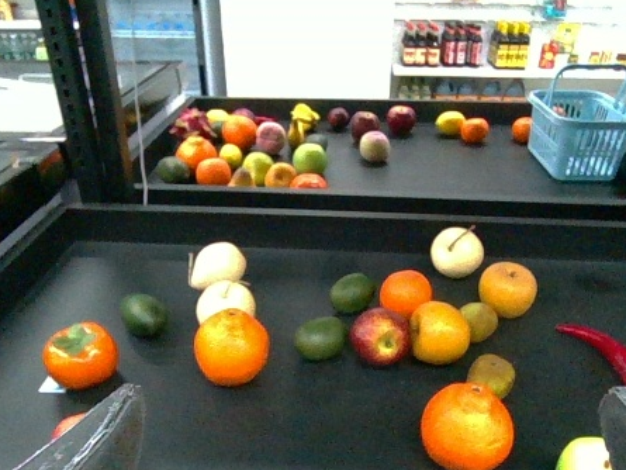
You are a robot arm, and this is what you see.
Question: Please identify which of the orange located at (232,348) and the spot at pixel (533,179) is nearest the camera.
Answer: the orange located at (232,348)

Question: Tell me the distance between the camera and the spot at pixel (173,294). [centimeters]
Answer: 92.7 centimeters

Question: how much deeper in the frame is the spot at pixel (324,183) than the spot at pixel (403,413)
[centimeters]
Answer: 52.6 centimeters

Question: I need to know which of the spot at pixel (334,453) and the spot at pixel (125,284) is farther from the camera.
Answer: the spot at pixel (125,284)

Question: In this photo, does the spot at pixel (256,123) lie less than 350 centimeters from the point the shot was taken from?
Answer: yep

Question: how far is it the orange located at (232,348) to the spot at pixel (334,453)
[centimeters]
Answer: 17.9 centimeters

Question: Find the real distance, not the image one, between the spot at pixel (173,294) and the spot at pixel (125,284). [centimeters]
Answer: 9.6 centimeters

